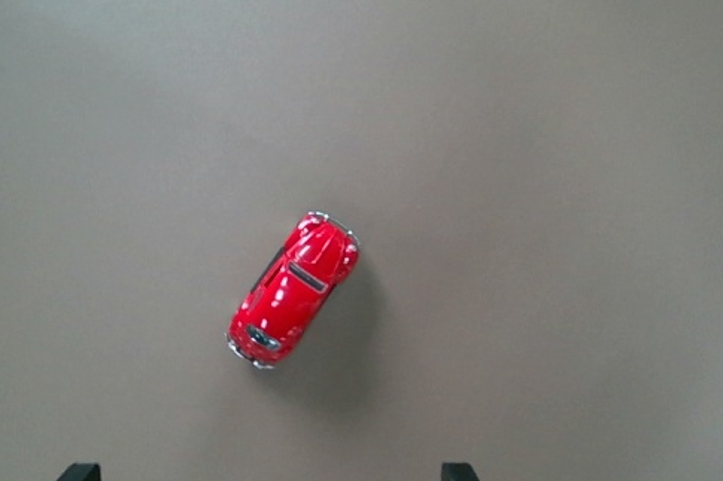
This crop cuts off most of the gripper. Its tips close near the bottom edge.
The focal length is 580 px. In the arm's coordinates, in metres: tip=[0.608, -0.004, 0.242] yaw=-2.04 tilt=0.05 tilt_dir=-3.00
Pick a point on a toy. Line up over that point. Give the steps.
Toy: pixel (292, 286)
Spot straight below the gripper: (283, 315)
Gap right in the image ≈ 0.005 m
Gap up in the image ≈ 0.018 m
Image right, in the arm's axes = (cos(yaw), sin(yaw)) = (cos(-2.04), sin(-2.04)) = (-0.452, -0.892)
Image up, in the arm's axes = (-sin(yaw), cos(yaw)) = (0.892, -0.452)
Move = gap right · image right + gap up · image up = 0.005 · (-0.452, -0.892) + 0.018 · (0.892, -0.452) = (0.014, -0.013) m
Target = tip + move = (0.608, -0.004) + (0.014, -0.013) = (0.622, -0.017) m
Distance to move = √(0.014² + (-0.013)²) = 0.019 m
Lined up before the move (within 0.02 m)? 0.019 < 0.02, so yes
